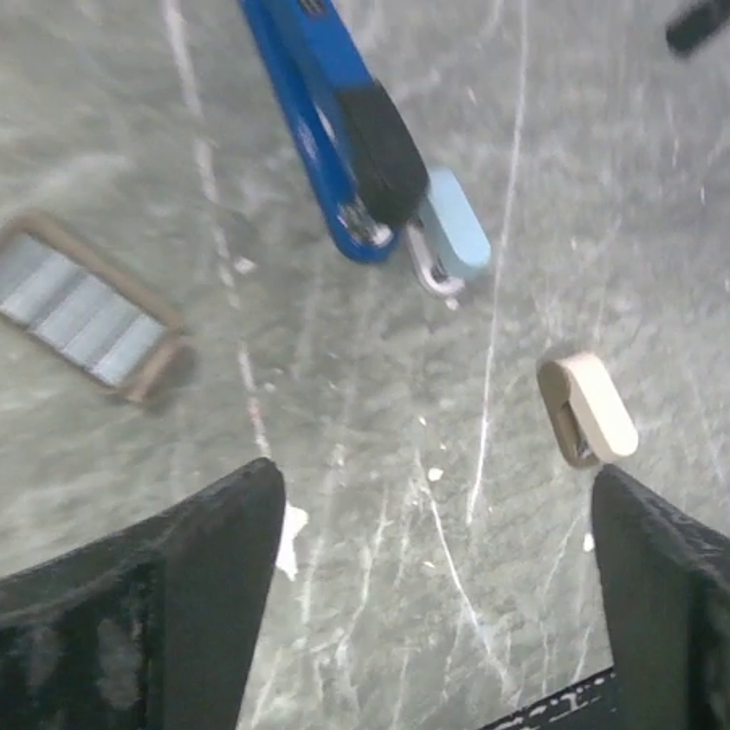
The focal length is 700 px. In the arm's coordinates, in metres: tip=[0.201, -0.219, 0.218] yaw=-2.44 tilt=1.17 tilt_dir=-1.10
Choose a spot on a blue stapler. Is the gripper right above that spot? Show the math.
Blue stapler: pixel (328, 121)
Going straight down, the gripper lands at: (247, 512)
Offset right in the image ≈ 0.014 m
Offset up in the image ≈ 0.181 m
Image right, in the arm's axes = (cos(yaw), sin(yaw)) = (cos(-2.44), sin(-2.44)) = (-0.764, -0.645)
Image up, in the arm's axes = (-sin(yaw), cos(yaw)) = (0.645, -0.764)
Move = offset right · image right + offset up · image up = 0.014 · (-0.764, -0.645) + 0.181 · (0.645, -0.764) = (0.106, -0.147) m
New position = tip + move = (0.201, -0.219) + (0.106, -0.147) = (0.307, -0.366) m
Distance to move = √(0.106² + (-0.147)²) = 0.181 m
Lined up (within 0.02 m)? 0.181 ≥ 0.02, so no
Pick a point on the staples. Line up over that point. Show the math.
Staples: pixel (68, 309)
Going straight down, the gripper lands at: (247, 512)
Offset right in the image ≈ -0.083 m
Offset up in the image ≈ 0.082 m
Image right, in the arm's axes = (cos(yaw), sin(yaw)) = (cos(-2.44), sin(-2.44)) = (-0.764, -0.645)
Image up, in the arm's axes = (-sin(yaw), cos(yaw)) = (0.645, -0.764)
Move = offset right · image right + offset up · image up = -0.083 · (-0.764, -0.645) + 0.082 · (0.645, -0.764) = (0.116, -0.009) m
New position = tip + move = (0.201, -0.219) + (0.116, -0.009) = (0.317, -0.228) m
Distance to move = √(0.116² + (-0.009)²) = 0.116 m
Lined up already (within 0.02 m)? 0.116 ≥ 0.02, so no
